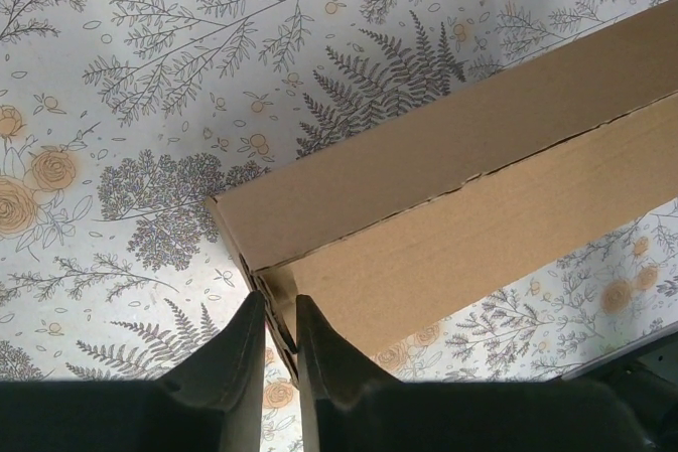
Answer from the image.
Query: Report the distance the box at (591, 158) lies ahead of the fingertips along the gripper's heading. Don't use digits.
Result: fifty-seven millimetres
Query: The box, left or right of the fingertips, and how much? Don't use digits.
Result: right: one hundred twenty-four millimetres
